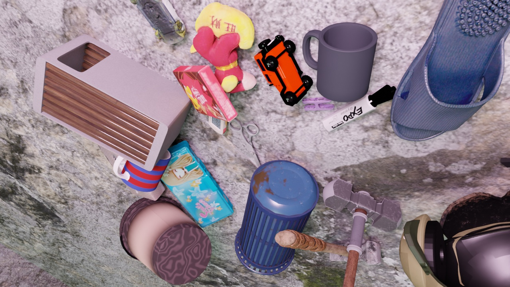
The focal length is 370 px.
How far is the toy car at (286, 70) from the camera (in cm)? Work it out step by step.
Opposite edges: (263, 40), (298, 102)
Actual size ≈ 10.4 cm
Size in the image = √((298 - 263)² + (102 - 40)²) = 71 px
Distance from the camera = focal length × actual size / size in the image = 370 × 10.4 / 71 = 54.2 cm
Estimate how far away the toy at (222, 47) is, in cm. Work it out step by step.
Opposite edges: (226, 5), (226, 92)
Actual size ≈ 13.0 cm
Size in the image = 92 - 5 = 87 px
Distance from the camera = focal length × actual size / size in the image = 370 × 13.0 / 87 = 55.3 cm
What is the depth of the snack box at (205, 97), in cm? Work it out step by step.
Opposite edges: (193, 65), (228, 122)
Actual size ≈ 10.7 cm
Size in the image = √((228 - 193)² + (122 - 65)²) = 67 px
Distance from the camera = focal length × actual size / size in the image = 370 × 10.7 / 67 = 59.1 cm
